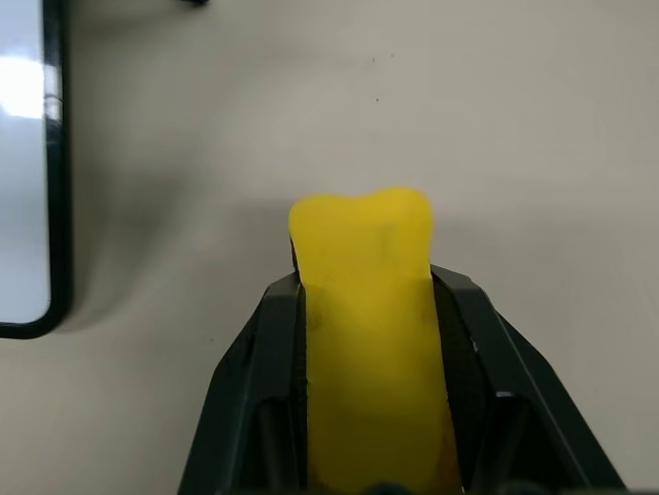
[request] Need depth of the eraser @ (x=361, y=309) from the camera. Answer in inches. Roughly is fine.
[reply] 3 inches.
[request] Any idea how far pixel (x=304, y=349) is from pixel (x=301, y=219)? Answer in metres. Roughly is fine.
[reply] 0.03 metres.
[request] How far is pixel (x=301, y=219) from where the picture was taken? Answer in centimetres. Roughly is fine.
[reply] 10 centimetres.
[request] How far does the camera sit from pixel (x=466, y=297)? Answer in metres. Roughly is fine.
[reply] 0.08 metres.
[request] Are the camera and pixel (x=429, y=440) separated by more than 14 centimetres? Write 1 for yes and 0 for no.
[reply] 0
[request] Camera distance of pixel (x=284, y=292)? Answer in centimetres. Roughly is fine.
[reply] 8 centimetres.
